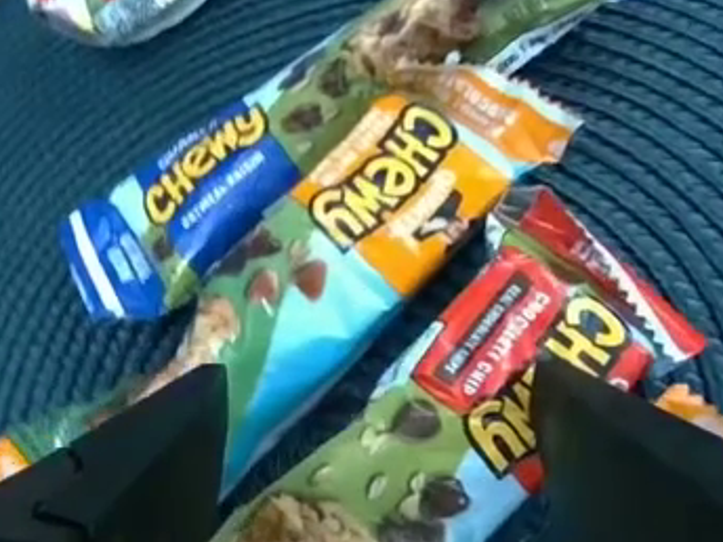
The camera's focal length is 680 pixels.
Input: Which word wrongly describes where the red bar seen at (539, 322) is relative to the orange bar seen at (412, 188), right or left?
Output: left
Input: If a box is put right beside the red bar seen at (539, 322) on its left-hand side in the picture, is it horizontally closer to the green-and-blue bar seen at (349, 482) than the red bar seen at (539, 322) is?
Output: yes
